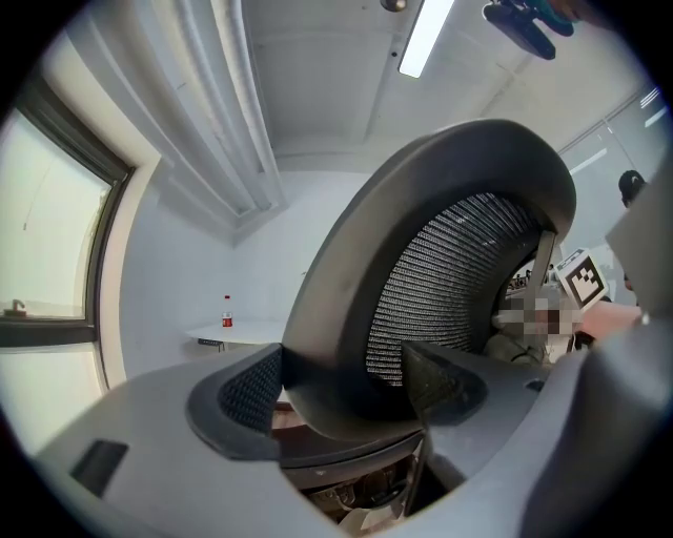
**Question:** distance the spot at pixel 230,223 and the white table at 247,339
In cm, please. No need to be exact.
**Answer:** 117 centimetres.

**Question:** Which is further off, the spot at pixel 292,124 or the spot at pixel 239,312?
**Answer:** The spot at pixel 292,124.

**Question:** How far does the small red bottle lie from the point of view of this shot? In cm, please. No need to be exact.
**Answer:** 83 centimetres.

**Question:** distance camera the spot at pixel 280,266
In cm, please. No need to be exact.
**Answer:** 139 centimetres.

